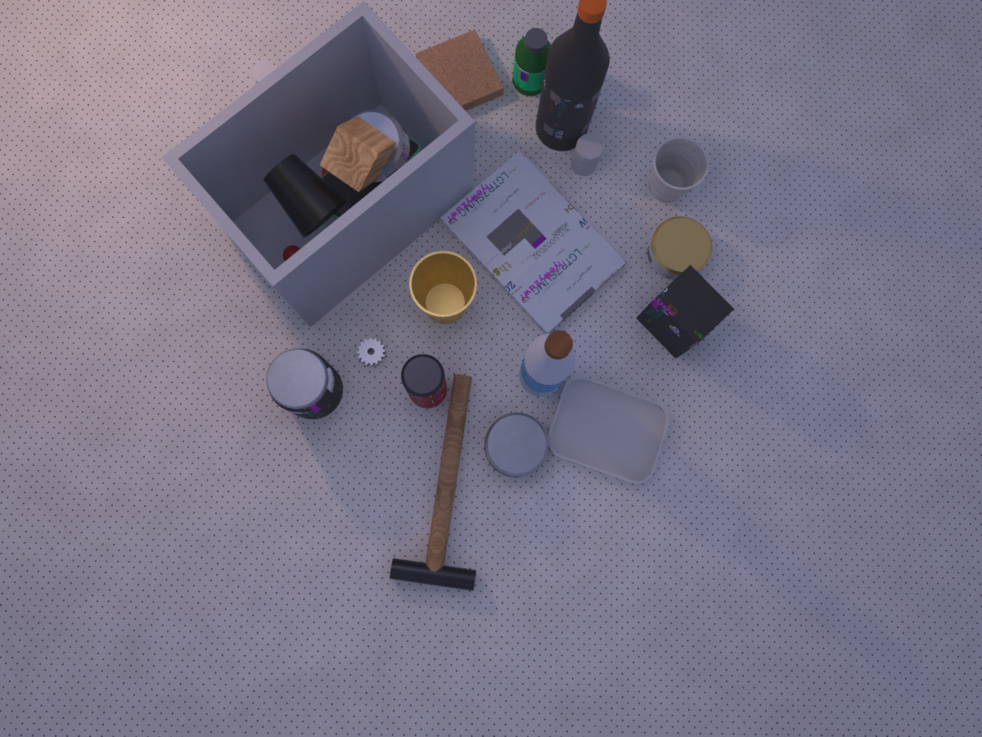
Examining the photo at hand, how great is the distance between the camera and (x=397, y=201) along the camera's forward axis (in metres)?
0.97

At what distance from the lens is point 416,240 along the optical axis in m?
1.15

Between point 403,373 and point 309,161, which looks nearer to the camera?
point 403,373

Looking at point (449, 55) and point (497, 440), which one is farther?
point (449, 55)

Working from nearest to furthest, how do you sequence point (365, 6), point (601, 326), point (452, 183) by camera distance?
point (365, 6), point (452, 183), point (601, 326)

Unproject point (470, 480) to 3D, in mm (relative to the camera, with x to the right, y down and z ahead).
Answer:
(-27, 151, 1099)

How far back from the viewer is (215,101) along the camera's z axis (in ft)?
3.85

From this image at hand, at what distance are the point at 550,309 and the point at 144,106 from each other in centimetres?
65.1

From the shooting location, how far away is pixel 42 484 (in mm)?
1081

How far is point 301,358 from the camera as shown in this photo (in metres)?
1.00

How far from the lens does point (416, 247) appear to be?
3.764 ft

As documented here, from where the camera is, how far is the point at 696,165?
1122 mm

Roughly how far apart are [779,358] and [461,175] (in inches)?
19.96

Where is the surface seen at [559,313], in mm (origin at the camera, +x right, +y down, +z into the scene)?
(94, -76, 1117)

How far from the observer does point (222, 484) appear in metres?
1.09

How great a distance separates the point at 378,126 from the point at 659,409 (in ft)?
1.73

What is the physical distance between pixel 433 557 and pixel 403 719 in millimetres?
210
